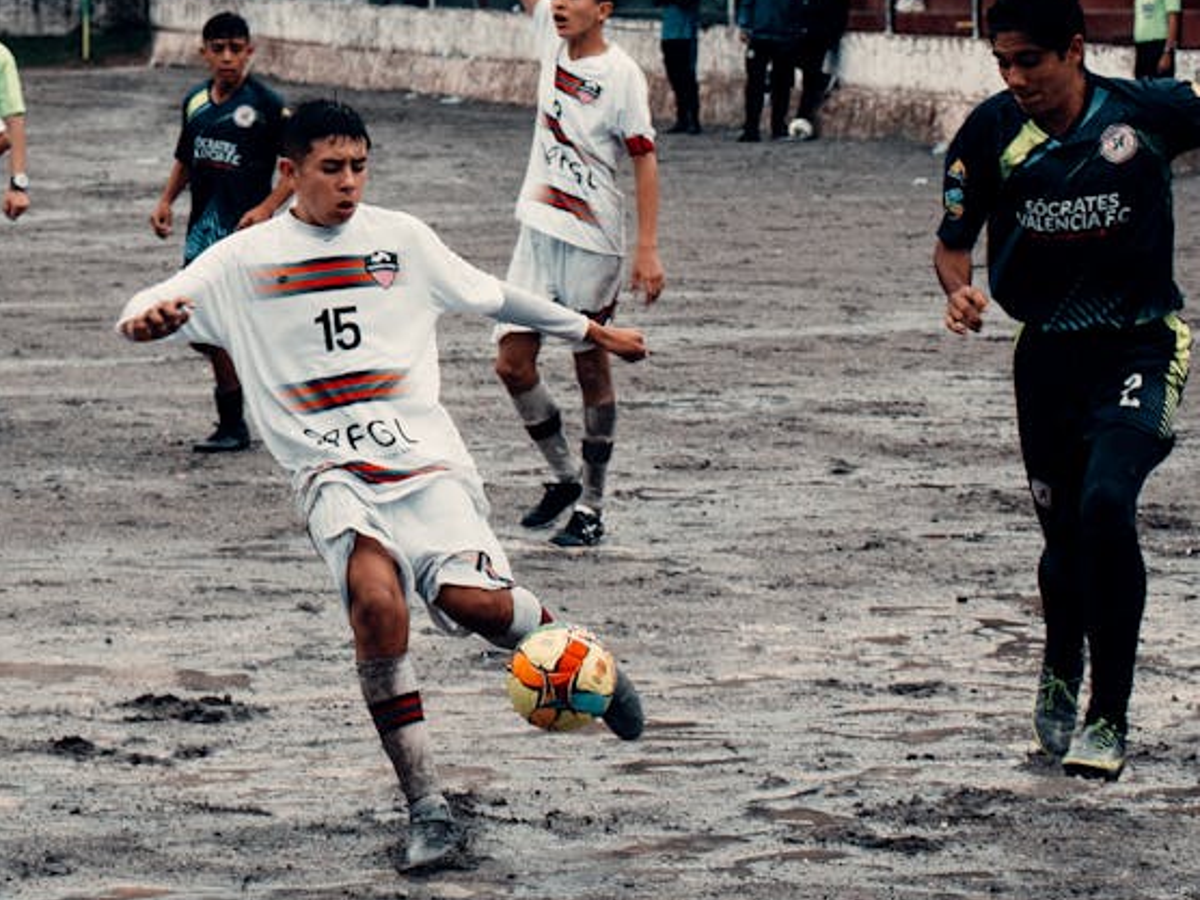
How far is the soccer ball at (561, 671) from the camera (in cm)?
776.2
